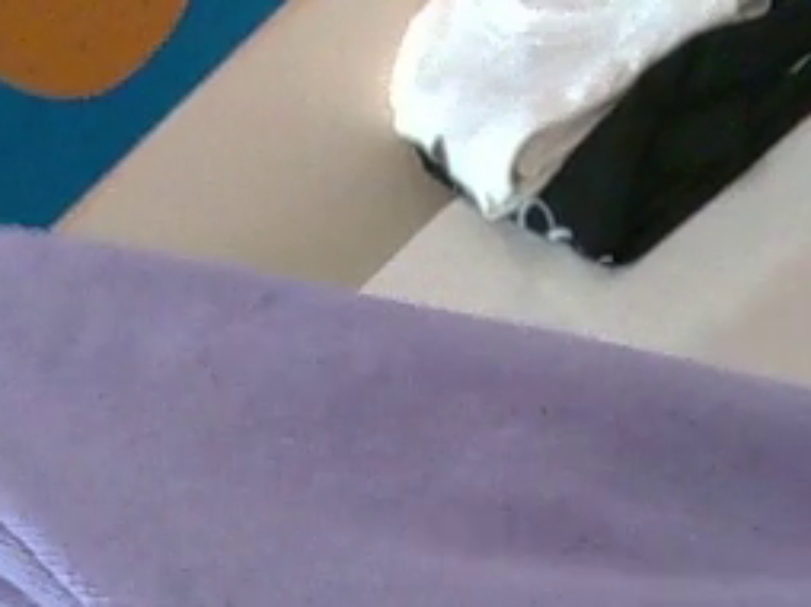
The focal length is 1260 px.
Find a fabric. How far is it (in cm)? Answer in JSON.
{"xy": [697, 119], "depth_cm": 57.3}
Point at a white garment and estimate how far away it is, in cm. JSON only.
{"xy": [563, 7], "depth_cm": 66.4}
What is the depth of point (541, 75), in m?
0.611
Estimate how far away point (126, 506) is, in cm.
11.1
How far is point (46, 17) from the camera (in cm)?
67.6
